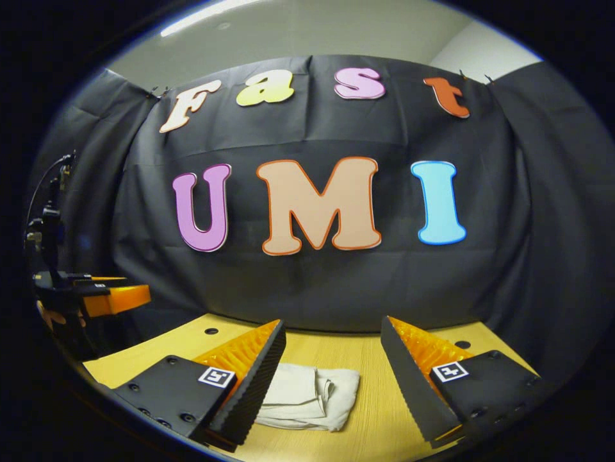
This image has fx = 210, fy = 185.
Say how far the booth wall at column 329, row 282 is from pixel column 275, row 116. Reply in plain English.
About 607 mm, straight-line.
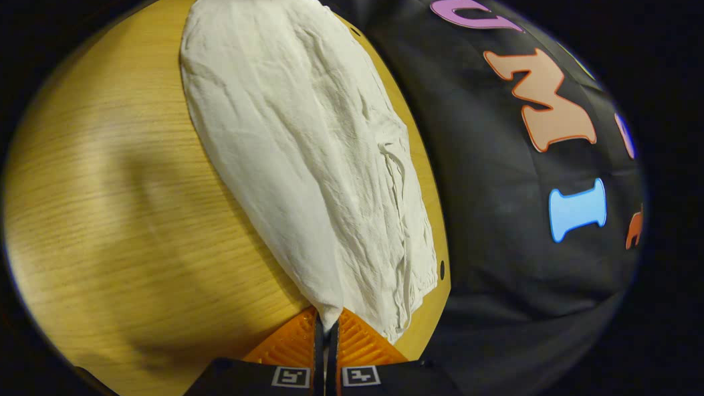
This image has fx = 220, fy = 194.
Say how far the white trousers at column 310, row 152 is from pixel column 295, row 92. Reply in plain English.
About 54 mm, straight-line.
